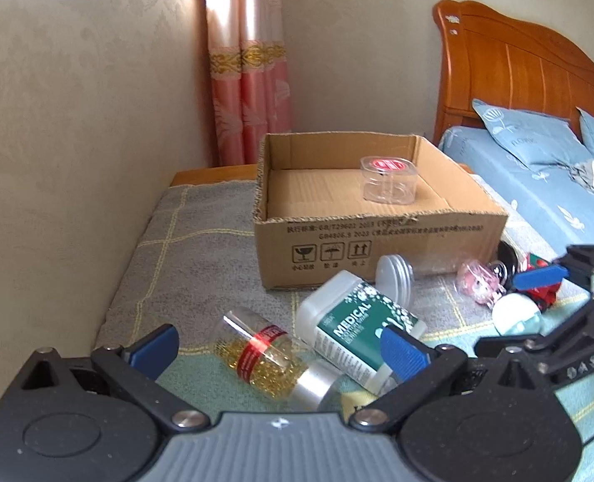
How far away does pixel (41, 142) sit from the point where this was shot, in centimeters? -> The camera is 17.0 cm from pixel (41, 142).
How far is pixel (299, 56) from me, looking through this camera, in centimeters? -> 116.7 cm.
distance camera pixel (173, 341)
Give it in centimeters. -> Pixel (173, 341) sits about 12.1 cm away.
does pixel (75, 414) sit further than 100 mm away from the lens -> no
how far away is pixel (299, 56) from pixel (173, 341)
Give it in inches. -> About 52.8 in, straight-line.
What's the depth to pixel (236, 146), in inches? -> Somewhere near 28.5 in.
